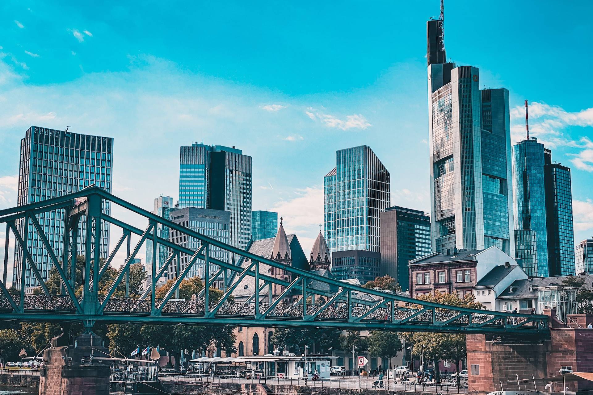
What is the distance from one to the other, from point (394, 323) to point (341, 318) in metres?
5.44

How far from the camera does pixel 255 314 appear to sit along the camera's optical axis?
188 feet

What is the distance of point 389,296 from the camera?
6184 centimetres

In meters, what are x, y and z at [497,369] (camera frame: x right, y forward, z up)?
(19.11, 72.00, -16.43)

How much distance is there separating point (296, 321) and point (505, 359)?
2512cm

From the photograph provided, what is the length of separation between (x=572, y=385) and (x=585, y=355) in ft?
11.7

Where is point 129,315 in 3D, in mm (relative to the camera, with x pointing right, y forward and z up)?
(-11642, 52812, -8254)

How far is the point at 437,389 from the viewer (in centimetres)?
7075

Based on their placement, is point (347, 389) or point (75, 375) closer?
point (75, 375)

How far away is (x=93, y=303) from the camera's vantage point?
2026 inches

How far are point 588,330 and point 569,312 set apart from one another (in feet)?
31.7

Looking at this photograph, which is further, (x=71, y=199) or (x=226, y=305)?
(x=226, y=305)

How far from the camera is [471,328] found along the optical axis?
65375 mm

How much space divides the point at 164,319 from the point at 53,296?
7.73 m

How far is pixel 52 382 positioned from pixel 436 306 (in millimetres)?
32139

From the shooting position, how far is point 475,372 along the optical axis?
73875 millimetres

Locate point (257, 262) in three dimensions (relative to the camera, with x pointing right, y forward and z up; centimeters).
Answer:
(-304, 5844, -500)

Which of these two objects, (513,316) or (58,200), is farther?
(513,316)

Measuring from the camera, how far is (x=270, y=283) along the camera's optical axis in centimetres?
7038

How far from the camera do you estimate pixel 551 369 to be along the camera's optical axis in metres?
67.4

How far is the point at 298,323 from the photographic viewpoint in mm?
58250
